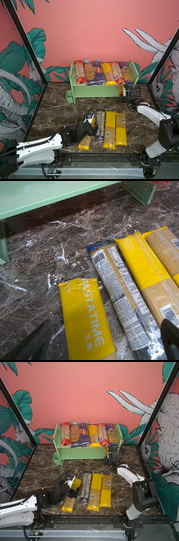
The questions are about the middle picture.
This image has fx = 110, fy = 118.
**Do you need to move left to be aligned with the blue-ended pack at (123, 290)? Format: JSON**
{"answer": false}

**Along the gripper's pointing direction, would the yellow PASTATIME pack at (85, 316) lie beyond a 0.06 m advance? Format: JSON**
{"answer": true}

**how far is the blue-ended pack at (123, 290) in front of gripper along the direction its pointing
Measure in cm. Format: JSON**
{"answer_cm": 12.2}

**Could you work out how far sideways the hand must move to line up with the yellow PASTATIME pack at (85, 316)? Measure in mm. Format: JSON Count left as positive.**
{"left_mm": 36}

